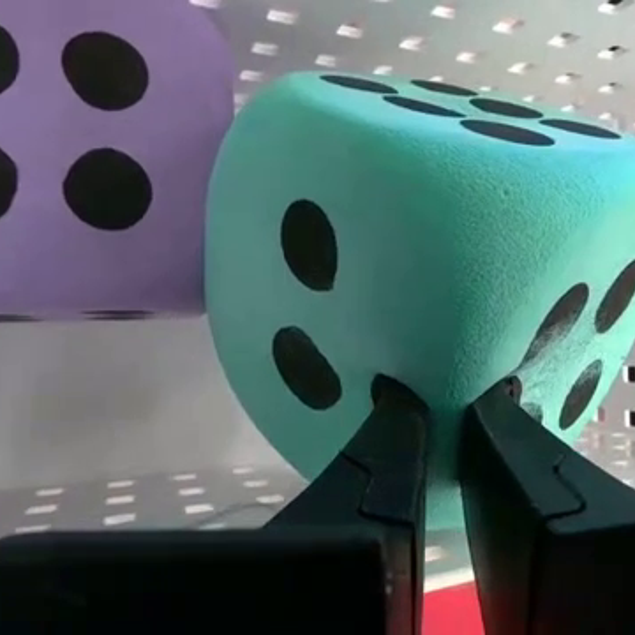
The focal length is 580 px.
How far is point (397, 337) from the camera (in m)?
0.098
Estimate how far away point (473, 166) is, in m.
0.092
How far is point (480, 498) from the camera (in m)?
0.080
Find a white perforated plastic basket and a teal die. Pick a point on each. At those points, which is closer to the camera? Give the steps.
White perforated plastic basket: at (22, 425), depth ≈ 18.3 cm
Teal die: at (441, 221), depth ≈ 9.1 cm
Depths: 9.1 < 18.3
Closer: teal die
